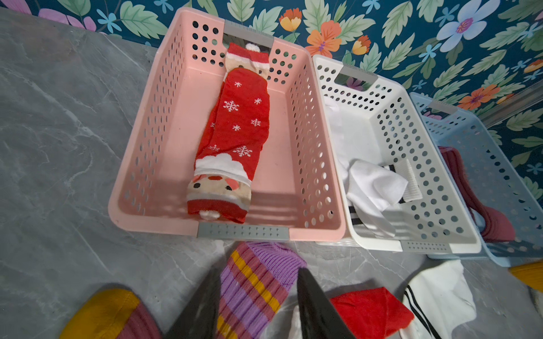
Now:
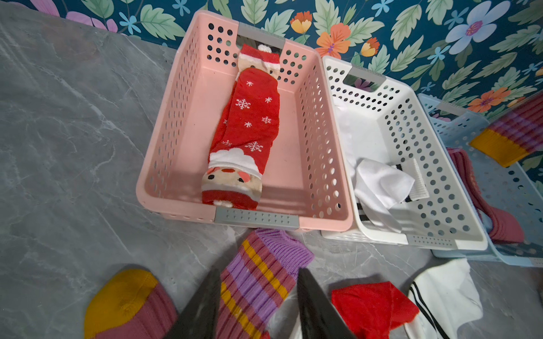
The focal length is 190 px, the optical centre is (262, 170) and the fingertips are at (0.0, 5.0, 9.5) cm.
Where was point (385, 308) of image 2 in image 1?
[380, 315]
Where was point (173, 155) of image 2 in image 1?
[156, 163]
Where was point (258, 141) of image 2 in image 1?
[247, 146]
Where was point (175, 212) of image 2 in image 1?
[152, 230]
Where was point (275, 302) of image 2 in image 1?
[266, 315]
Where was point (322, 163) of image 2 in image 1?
[314, 167]
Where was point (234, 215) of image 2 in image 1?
[218, 231]
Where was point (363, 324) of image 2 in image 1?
[358, 334]
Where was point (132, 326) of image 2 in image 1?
out of view
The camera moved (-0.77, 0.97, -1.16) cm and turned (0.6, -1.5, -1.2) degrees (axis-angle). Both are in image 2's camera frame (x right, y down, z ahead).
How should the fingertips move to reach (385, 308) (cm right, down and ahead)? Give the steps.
In image 1: (380, 315)
Lens distortion: small
Corrected for the turn = (380, 315) rotated by (-0.6, 1.5, 1.2) degrees = (385, 323)
Disparity in y = 323 - 308 = 15 px
Pixels from centre = 323 - 170 = 153 px
Depth = (focal length * move down - pixels from centre * move ahead) / disparity = (190 * 0.97 - 153 * (-1.16)) / 15 = (184.3 - (-177.48)) / 15 = 361.78 / 15 = 24.1 cm
Right of the camera: about 15.7 cm
Down from the camera: about 16.5 cm
Offset = (right, down, depth) - fingertips = (15.7, 16.5, 24.1) - (0.0, 5.0, 9.5) = (15.7, 11.5, 14.6) cm
Is that point where the fingertips would close? no
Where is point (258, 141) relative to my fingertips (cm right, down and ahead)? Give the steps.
In image 1: (247, 146)
Lens distortion: small
Corrected for the turn = (247, 146) rotated by (-0.6, 1.5, 1.2) degrees = (252, 148)
Disparity in y = 148 - 141 = 7 px, too small to triangulate
Estimated depth: about 28.0 cm
Right of the camera: about -0.6 cm
Down from the camera: about -3.9 cm
Offset = (right, down, depth) - fingertips = (-0.6, -3.9, 28.0) - (0.0, 5.0, 9.5) = (-0.6, -8.9, 18.5) cm
Is that point where the fingertips would close? no
